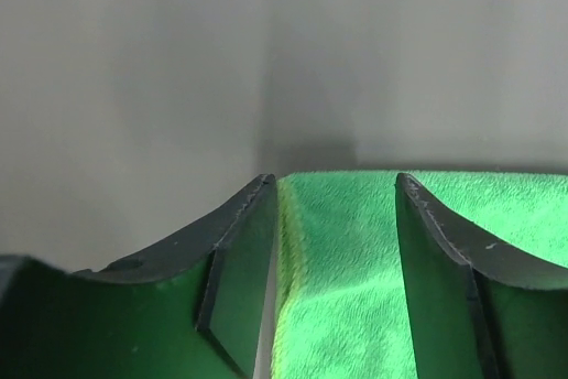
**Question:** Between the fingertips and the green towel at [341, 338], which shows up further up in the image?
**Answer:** The fingertips.

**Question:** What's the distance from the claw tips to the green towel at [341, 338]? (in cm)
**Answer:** 7.6 centimetres.

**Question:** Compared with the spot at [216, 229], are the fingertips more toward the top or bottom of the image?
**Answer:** Top.

